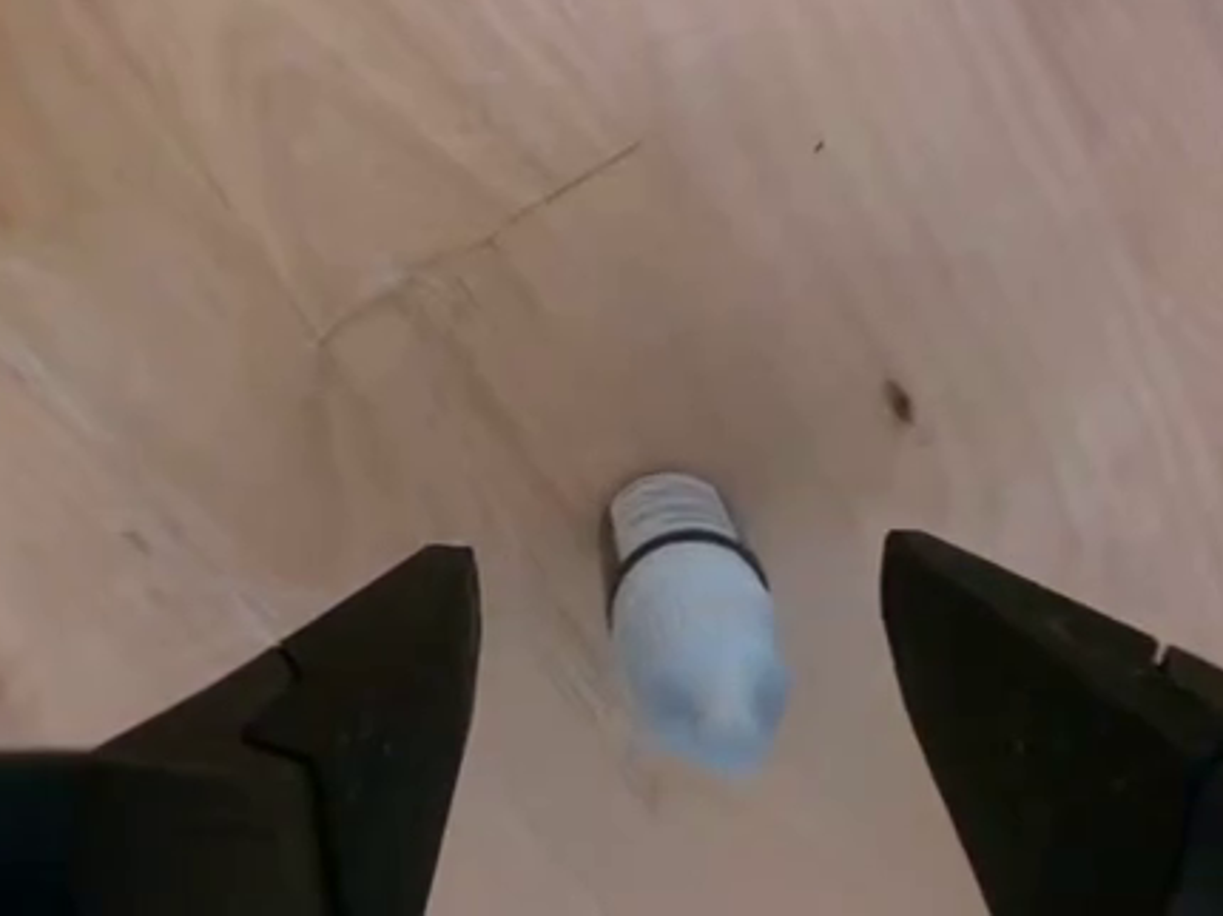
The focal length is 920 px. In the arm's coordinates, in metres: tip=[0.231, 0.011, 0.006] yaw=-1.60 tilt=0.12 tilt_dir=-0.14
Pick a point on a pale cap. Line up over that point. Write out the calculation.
Pale cap: at (692, 618)
Where the gripper would land: (685, 563)
Error right in the image ≈ -0.001 m
Error up in the image ≈ 0.005 m (measured parallel to the ground, though from here the point appears below the landing spot)
Image right, in the arm's axes = (cos(yaw), sin(yaw)) = (cos(-1.60), sin(-1.60)) = (-0.029, -1.000)
Image up, in the arm's axes = (-sin(yaw), cos(yaw)) = (1.000, -0.029)
Move = error right × image right + error up × image up = -0.001 × (-0.029, -1.000) + 0.005 × (1.000, -0.029) = (0.005, 0.001) m
New position = tip + move = (0.231, 0.011) + (0.005, 0.001) = (0.236, 0.012) m
Distance to move = √(0.005² + 0.001²) = 0.005 m
Already lined up (within 0.02 m)? 0.005 < 0.02, so yes
